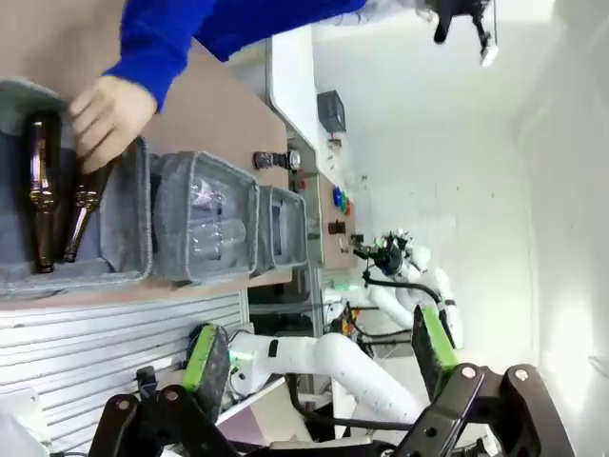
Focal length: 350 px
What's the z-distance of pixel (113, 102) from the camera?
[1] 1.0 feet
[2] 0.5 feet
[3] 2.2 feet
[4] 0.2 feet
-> 1
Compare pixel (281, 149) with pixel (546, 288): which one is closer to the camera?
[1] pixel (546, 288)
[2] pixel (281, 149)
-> 2
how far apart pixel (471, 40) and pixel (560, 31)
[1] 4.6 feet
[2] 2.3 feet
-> 2
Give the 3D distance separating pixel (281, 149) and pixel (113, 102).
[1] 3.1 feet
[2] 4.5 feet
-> 1
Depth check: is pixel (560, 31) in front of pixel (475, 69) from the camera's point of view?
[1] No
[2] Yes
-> 2
